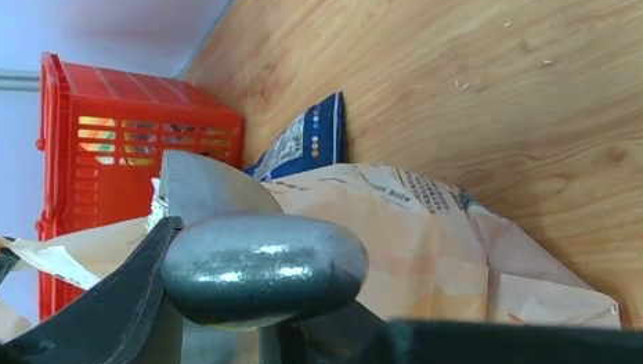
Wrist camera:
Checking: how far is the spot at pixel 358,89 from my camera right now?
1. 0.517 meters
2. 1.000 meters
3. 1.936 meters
1
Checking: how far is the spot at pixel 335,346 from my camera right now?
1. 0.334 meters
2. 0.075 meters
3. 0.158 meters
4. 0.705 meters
2
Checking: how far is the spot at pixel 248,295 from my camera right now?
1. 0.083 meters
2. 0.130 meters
1
